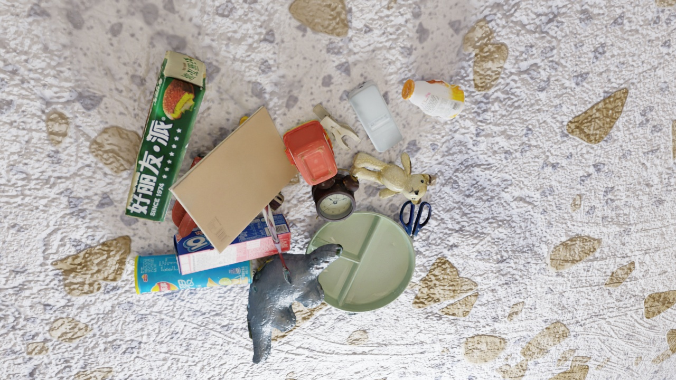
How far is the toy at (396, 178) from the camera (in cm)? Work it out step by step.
Opposite edges: (351, 167), (431, 182)
Actual span: about 15.5 cm
Span in pixels = sqrt((431 - 351)^2 + (182 - 167)^2) = 81 px
Focal length: about 480 px
Depth = focal length * actual span / span in pixels = 480 * 15.5 / 81 = 91.9 cm
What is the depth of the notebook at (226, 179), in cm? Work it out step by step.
Opposite edges: (192, 220), (282, 138)
Actual span: about 20.0 cm
Span in pixels = sqrt((282 - 192)^2 + (220 - 138)^2) = 122 px
Depth = focal length * actual span / span in pixels = 480 * 20.0 / 122 = 78.7 cm
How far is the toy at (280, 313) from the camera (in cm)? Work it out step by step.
Opposite edges: (339, 243), (249, 335)
Actual span: about 25.6 cm
Span in pixels = sqrt((339 - 249)^2 + (335 - 243)^2) = 129 px
Depth = focal length * actual span / span in pixels = 480 * 25.6 / 129 = 95.3 cm
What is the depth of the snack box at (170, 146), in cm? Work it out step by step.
Opposite edges: (189, 56), (140, 218)
Actual span: about 25.8 cm
Span in pixels = sqrt((189 - 140)^2 + (218 - 56)^2) = 169 px
Depth = focal length * actual span / span in pixels = 480 * 25.8 / 169 = 73.3 cm
